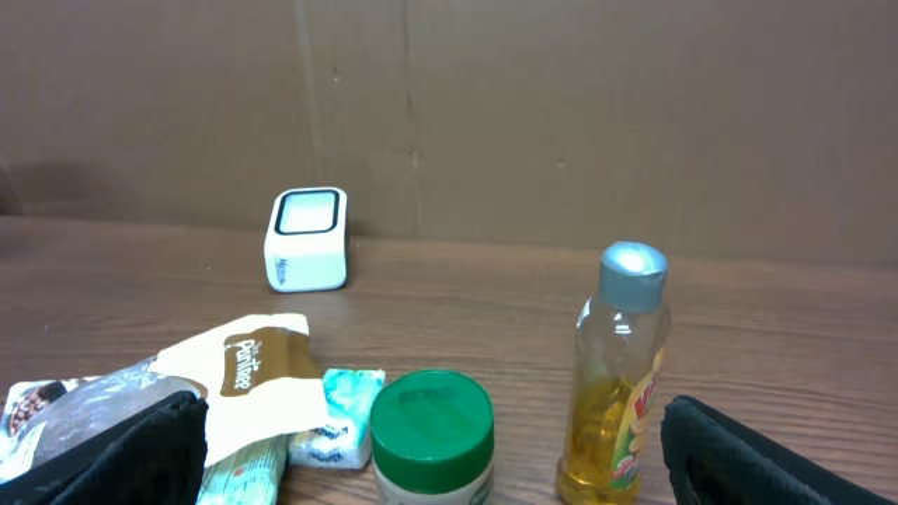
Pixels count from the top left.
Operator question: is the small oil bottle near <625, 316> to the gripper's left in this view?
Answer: No
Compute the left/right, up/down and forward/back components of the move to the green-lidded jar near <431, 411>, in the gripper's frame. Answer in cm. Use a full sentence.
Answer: It's 0.8 cm to the left, 10.1 cm down and 10.6 cm forward.
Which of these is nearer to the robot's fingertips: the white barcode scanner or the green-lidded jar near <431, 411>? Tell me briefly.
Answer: That's the green-lidded jar.
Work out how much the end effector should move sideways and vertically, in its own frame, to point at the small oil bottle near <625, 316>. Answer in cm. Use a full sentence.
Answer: The gripper should go 8.7 cm to the right and 5.0 cm down.
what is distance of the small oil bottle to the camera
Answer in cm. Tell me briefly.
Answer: Maybe 22.2 cm.
